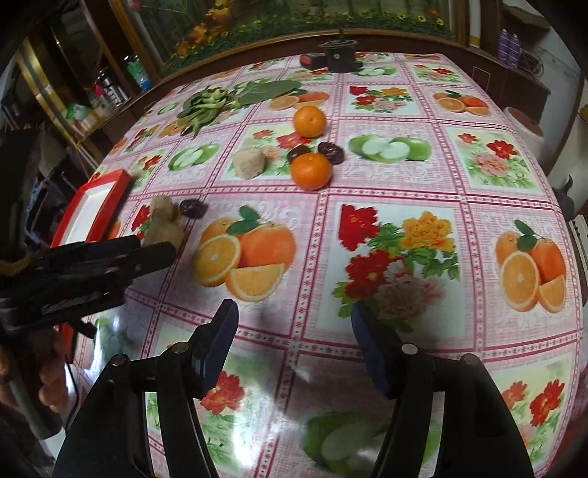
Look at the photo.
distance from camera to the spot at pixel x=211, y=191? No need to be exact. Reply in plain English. Looking through the camera, the spot at pixel x=211, y=191 is about 8in away.
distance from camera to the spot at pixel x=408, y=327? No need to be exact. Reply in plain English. Looking through the camera, the spot at pixel x=408, y=327 is about 5in away.
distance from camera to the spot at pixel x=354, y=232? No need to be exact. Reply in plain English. Looking through the camera, the spot at pixel x=354, y=232 is about 6in away.
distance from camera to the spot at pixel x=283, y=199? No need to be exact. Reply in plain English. Looking through the camera, the spot at pixel x=283, y=199 is about 7in away.
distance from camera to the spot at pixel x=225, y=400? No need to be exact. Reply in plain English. Looking through the camera, the spot at pixel x=225, y=400 is about 5in away.
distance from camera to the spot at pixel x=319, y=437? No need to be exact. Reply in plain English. Looking through the camera, the spot at pixel x=319, y=437 is about 4in away.
